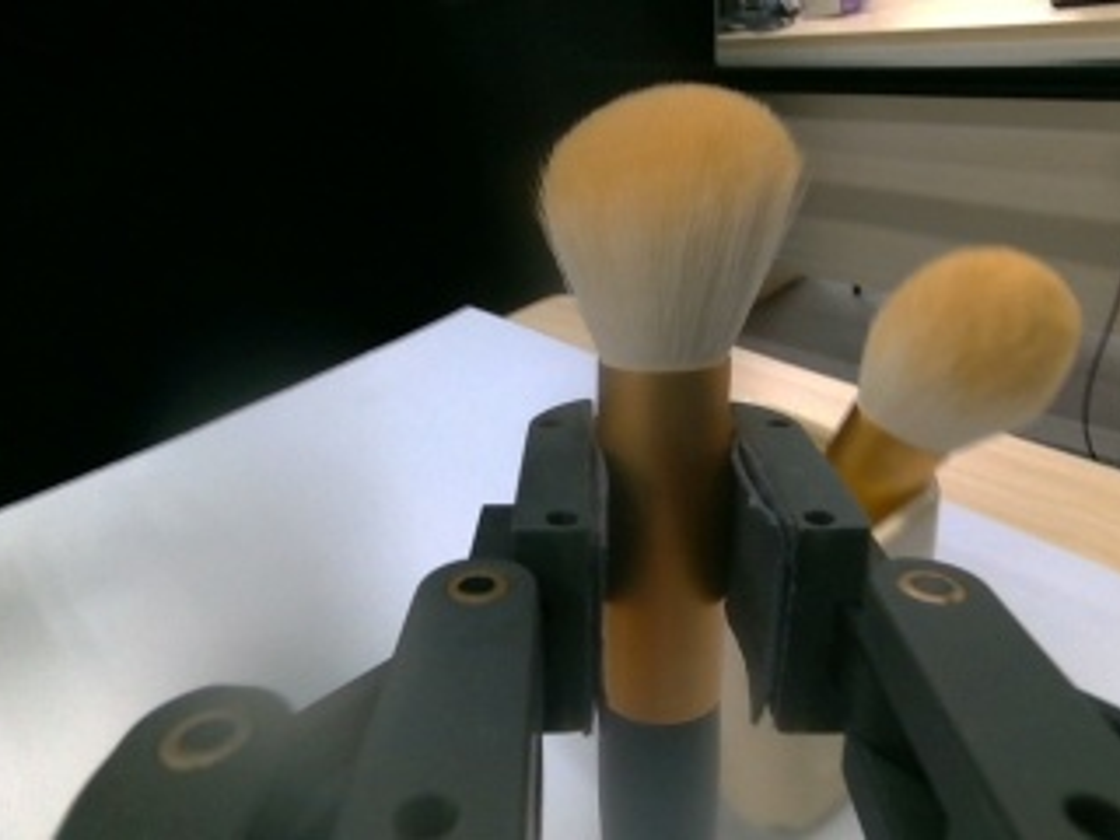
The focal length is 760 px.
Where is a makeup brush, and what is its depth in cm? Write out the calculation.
Pixel: (974, 330)
Edge pixels: (893, 291), (989, 433)
Apparent span = √((989 - 893)² + (433 - 291)²) = 171 px
Physical span ≈ 4.3 cm
Depth = focal length × physical span / apparent span = 760 × 4.3 / 171 = 19.1 cm
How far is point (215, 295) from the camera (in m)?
0.967
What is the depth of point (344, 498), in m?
0.448
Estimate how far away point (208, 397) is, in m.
1.002
